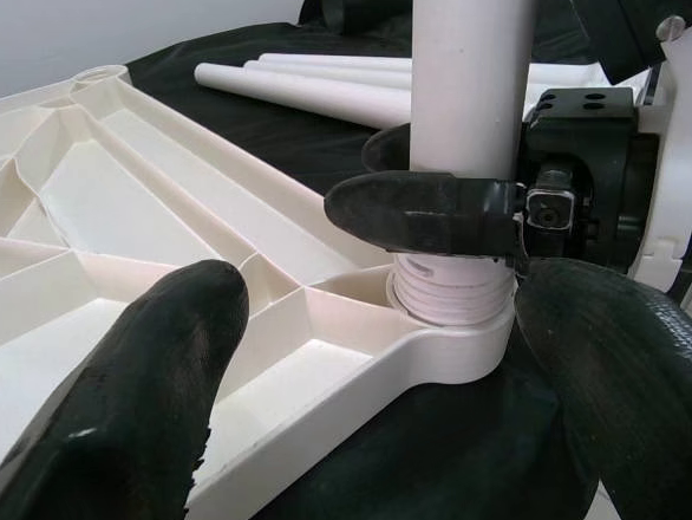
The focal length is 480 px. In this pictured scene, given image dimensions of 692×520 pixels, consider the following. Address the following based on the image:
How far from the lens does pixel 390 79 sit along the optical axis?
398 mm

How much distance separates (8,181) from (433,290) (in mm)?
298

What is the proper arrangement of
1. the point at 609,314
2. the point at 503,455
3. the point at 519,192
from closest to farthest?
the point at 609,314 → the point at 519,192 → the point at 503,455

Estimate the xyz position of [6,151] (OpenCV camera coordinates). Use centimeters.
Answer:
(-26.7, -8.5, 37.4)

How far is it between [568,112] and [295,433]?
0.430ft

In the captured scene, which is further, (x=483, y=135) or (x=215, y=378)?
(x=483, y=135)

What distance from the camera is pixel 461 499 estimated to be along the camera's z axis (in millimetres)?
163

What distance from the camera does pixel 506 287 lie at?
0.599 feet

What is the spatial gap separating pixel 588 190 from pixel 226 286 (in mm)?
107

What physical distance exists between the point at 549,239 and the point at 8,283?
23.3 centimetres

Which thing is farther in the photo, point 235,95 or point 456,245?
point 235,95

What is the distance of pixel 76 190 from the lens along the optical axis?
317 millimetres

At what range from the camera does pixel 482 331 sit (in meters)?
0.183

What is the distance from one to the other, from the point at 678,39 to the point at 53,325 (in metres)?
0.261

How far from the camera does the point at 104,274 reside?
237 mm

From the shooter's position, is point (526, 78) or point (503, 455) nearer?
point (526, 78)

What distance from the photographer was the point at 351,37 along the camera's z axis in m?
0.597

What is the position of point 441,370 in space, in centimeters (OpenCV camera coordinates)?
(3.8, 4.4, 19.0)

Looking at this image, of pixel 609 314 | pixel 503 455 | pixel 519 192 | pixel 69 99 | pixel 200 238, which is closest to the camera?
pixel 609 314

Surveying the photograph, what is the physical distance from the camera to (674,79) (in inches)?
4.27

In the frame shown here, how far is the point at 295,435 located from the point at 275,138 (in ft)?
0.944

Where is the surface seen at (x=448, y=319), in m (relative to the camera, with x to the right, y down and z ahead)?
(0.039, 0.023, 0.182)

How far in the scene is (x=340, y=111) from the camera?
40.2cm
